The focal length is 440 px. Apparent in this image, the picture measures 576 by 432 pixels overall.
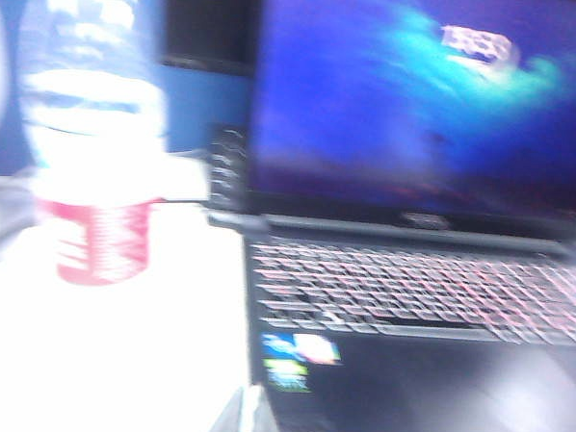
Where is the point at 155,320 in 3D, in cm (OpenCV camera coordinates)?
(-8.2, 6.5, 27.1)

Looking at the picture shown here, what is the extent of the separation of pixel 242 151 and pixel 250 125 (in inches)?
4.37

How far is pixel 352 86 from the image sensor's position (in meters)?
0.360

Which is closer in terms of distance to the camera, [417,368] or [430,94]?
[417,368]

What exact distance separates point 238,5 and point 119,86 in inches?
9.81

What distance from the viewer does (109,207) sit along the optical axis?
0.239m

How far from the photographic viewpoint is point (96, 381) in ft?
0.748

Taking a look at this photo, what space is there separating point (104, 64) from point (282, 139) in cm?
18.7

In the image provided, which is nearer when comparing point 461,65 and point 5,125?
point 461,65

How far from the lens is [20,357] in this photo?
9.18 inches

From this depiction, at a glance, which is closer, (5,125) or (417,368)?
(417,368)

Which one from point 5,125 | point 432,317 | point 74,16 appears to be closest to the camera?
point 74,16

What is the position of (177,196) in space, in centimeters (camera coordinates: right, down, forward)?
(-11.2, -2.0, 44.6)

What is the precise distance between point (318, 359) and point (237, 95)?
1.328 ft

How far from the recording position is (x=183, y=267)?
33.0cm

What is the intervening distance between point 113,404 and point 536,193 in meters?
0.407

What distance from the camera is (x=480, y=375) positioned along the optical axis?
26.7 cm

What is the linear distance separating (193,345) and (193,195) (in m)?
0.222

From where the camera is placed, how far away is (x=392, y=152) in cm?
39.0

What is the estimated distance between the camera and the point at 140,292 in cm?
28.0

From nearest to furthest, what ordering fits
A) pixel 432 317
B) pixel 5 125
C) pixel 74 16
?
pixel 74 16 < pixel 432 317 < pixel 5 125

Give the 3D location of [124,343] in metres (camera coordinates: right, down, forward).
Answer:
(-0.094, 0.073, 0.253)

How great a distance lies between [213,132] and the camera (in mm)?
502
